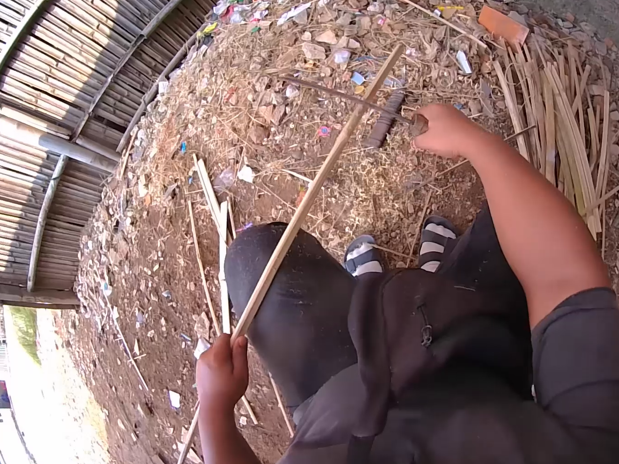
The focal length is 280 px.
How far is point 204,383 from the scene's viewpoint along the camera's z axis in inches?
14.21

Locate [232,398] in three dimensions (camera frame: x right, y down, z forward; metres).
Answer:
(-0.123, 0.246, 0.359)

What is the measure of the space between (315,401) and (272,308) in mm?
153

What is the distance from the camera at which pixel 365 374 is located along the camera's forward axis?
22.5 cm

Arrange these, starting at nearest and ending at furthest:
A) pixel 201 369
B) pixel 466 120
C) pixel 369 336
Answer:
pixel 369 336 → pixel 466 120 → pixel 201 369

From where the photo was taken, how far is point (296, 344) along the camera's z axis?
400 millimetres

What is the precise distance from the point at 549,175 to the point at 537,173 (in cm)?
49.7

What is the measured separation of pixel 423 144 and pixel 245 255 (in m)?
0.320

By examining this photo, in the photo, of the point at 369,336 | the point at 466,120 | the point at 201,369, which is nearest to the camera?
the point at 369,336

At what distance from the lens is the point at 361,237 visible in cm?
77.9

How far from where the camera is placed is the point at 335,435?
235mm

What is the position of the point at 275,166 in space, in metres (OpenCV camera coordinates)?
(-0.117, -0.222, 0.933)

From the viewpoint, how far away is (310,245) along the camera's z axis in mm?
446

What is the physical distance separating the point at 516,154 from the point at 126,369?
1698 millimetres

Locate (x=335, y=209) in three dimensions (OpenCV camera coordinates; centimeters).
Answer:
(7.6, -6.7, 83.8)

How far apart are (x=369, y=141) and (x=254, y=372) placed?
0.837 metres

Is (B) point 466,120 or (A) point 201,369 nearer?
(B) point 466,120

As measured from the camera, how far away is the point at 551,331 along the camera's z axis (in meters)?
0.173

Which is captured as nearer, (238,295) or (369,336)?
(369,336)

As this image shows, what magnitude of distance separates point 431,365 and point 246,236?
33.1 centimetres

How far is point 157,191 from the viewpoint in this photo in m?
1.165

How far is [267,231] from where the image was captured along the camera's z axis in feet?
1.450
